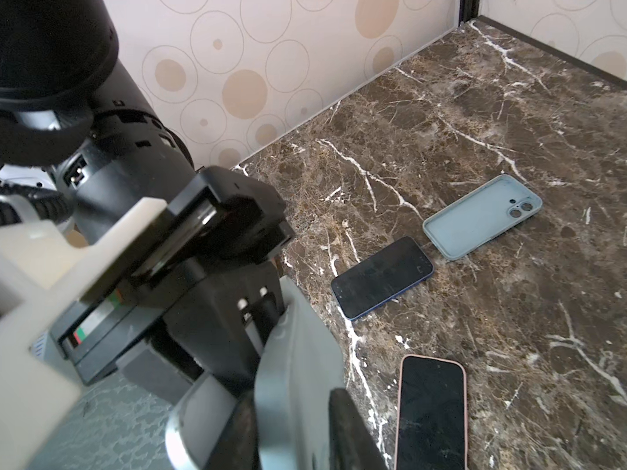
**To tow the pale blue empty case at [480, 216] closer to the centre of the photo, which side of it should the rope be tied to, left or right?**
left

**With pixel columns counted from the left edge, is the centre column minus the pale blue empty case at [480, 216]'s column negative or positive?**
negative

